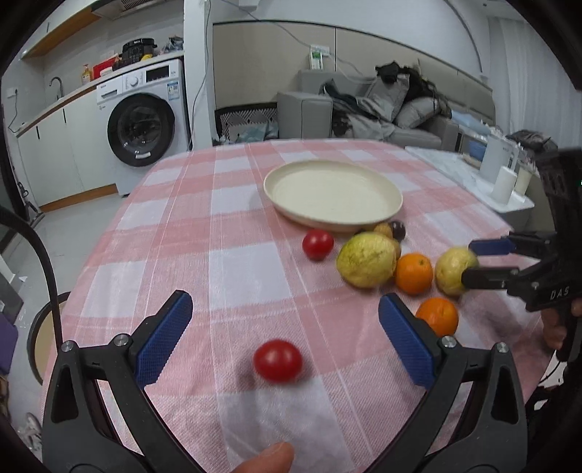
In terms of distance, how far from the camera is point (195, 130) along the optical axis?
48.42 inches

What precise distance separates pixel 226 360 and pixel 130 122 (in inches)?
63.43

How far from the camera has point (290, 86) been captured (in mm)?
1621

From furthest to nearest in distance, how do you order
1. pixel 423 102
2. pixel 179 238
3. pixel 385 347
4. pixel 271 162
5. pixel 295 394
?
pixel 423 102, pixel 271 162, pixel 179 238, pixel 385 347, pixel 295 394

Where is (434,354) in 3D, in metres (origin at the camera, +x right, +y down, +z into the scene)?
(0.053, 0.045, 0.056)

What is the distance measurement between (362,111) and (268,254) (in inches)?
52.42

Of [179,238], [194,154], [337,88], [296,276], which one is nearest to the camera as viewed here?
[296,276]

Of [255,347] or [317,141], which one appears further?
[317,141]

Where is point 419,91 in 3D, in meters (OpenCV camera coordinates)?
(1.027, -1.041, 1.245)

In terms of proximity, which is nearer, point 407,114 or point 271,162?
point 271,162

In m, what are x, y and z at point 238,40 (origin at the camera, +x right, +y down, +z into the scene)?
(-0.371, -1.502, 1.303)

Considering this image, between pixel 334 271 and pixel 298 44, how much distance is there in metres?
1.965

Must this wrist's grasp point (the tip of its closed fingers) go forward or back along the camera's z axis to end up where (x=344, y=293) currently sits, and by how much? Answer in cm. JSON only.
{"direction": "forward", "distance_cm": 5.9}

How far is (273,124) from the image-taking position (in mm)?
1779

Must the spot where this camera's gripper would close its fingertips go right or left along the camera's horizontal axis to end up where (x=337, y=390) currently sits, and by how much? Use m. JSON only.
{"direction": "right", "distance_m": 0.036}

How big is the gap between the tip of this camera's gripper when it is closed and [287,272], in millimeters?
81

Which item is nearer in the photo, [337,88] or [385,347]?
[385,347]

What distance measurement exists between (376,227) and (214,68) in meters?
1.870

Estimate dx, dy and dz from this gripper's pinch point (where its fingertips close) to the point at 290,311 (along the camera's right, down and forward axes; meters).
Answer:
(0.004, 0.034, 0.045)

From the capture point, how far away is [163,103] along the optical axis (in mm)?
1008

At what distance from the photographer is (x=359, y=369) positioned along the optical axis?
0.430 feet

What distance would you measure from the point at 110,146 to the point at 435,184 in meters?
1.750

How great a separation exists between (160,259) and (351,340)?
0.209 m

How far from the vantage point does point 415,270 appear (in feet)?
0.554

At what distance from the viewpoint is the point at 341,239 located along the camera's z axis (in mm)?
250

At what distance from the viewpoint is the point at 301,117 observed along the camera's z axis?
111.8cm

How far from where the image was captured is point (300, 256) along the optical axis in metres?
0.229
